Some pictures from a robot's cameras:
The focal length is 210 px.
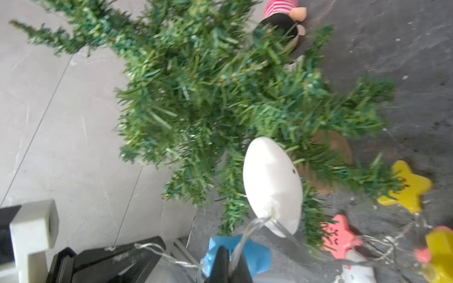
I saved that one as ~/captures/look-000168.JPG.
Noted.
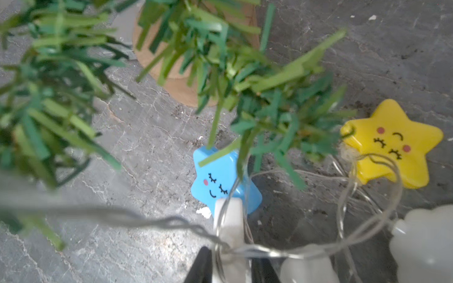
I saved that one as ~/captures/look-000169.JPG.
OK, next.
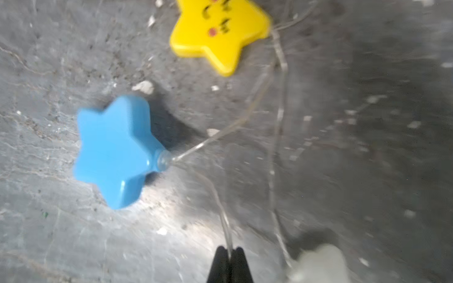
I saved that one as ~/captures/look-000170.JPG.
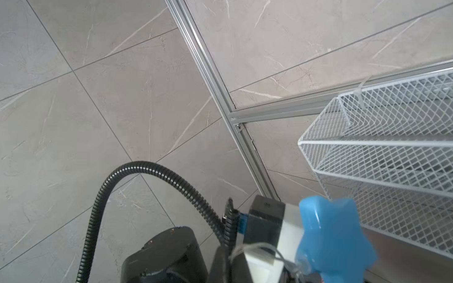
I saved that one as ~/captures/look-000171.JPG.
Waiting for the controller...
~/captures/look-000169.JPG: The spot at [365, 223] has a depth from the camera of 14.0 cm.
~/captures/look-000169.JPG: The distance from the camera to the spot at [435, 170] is 13.7 cm.
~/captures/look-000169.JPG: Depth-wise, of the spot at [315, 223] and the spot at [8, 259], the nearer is the spot at [315, 223].
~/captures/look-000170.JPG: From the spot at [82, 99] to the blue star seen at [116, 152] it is 4.4 cm.
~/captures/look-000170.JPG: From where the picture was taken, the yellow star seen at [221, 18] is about 11.9 cm away.
